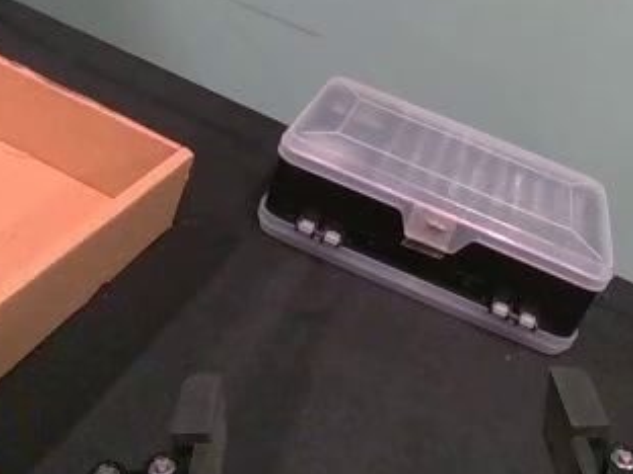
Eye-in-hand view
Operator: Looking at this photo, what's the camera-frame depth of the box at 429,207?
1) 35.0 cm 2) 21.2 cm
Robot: 1)
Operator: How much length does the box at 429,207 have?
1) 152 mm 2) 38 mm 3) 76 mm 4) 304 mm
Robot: 1)
